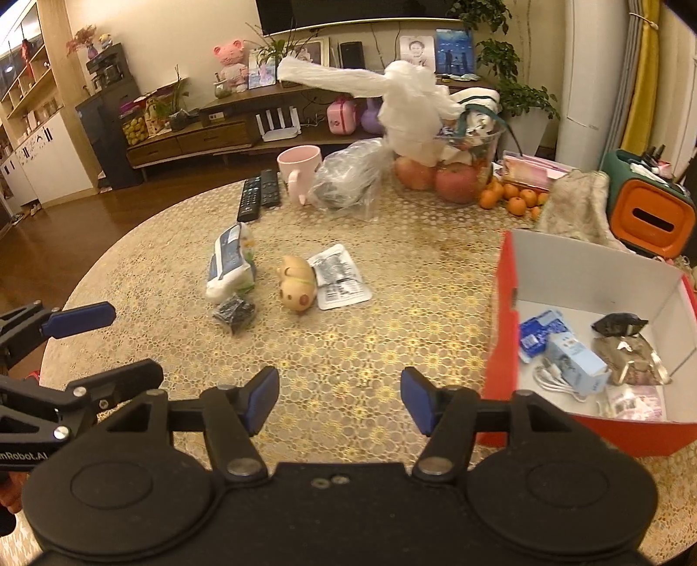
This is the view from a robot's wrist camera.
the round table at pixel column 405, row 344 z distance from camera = 37 centimetres
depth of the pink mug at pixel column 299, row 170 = 54 centimetres
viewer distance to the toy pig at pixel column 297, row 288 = 40 centimetres
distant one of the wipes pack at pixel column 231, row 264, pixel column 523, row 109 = Pixel column 523, row 109
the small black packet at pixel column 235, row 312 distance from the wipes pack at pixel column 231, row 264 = 7 centimetres
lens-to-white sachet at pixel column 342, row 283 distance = 43 centimetres
